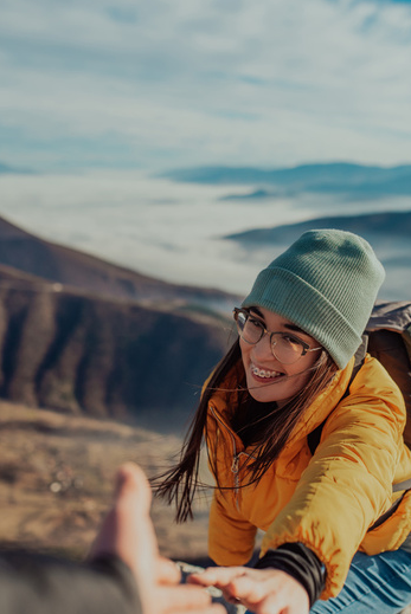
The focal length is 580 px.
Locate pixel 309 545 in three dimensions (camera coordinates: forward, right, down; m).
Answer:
(1.73, 0.32, 0.74)

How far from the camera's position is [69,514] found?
50482 millimetres

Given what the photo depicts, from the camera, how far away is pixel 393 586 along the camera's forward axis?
107 inches

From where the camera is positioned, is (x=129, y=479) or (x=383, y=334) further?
(x=383, y=334)

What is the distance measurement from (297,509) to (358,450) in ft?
1.47

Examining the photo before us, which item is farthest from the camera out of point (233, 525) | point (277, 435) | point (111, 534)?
point (233, 525)

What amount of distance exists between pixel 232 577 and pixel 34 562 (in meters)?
0.51

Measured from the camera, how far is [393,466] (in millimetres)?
2228

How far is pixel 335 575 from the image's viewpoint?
173cm

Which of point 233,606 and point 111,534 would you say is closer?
point 111,534

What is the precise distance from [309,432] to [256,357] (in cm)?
42

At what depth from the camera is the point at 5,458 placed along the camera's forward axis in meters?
62.7

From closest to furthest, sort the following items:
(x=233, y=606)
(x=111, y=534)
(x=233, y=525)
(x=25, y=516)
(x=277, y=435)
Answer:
(x=111, y=534) < (x=277, y=435) < (x=233, y=525) < (x=233, y=606) < (x=25, y=516)

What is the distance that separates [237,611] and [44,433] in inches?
2929

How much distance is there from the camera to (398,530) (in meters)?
2.60

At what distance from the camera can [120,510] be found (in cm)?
129

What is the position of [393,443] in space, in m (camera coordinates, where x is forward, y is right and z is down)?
(2.31, 0.77, 0.56)

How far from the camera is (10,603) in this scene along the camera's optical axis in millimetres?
1058

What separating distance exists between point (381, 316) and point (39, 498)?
5705 centimetres

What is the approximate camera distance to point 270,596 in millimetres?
1468

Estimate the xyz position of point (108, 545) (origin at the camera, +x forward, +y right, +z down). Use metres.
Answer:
(1.28, -0.22, 0.54)

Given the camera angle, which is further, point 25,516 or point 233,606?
point 25,516

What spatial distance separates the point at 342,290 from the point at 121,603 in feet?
6.14
